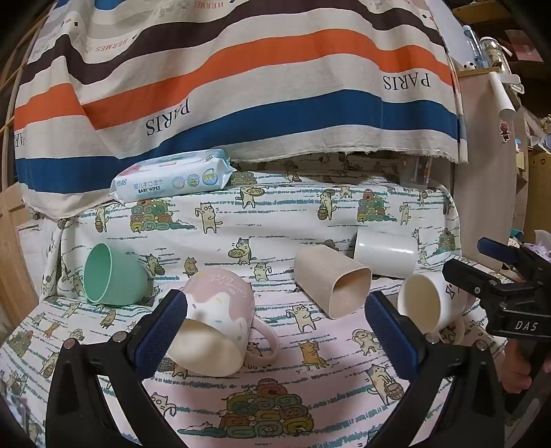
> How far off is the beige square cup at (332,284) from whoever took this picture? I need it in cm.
23.3 centimeters
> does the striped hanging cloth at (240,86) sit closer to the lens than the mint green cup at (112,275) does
nope
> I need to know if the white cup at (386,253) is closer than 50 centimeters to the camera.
yep
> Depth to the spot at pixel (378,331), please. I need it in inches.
3.3 inches
